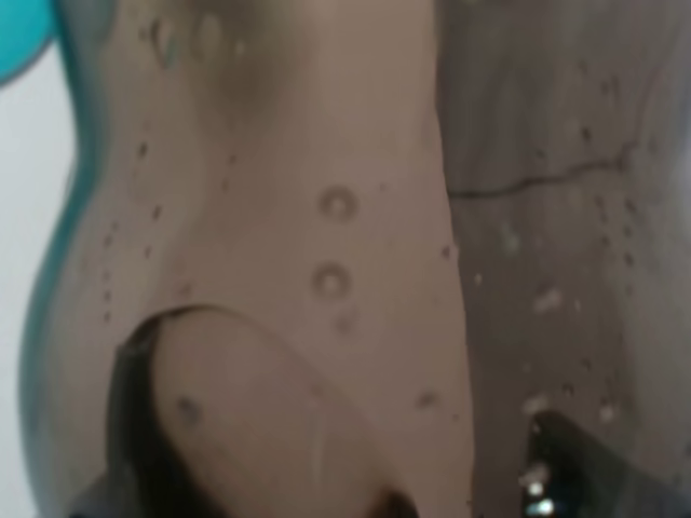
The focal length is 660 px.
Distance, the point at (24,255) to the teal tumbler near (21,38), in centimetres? 6.8
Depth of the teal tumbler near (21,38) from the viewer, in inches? 8.2
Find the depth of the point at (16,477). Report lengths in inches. 7.8
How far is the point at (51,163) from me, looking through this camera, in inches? 8.5
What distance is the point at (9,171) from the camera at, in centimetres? 20.6
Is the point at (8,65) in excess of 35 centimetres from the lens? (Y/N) N.
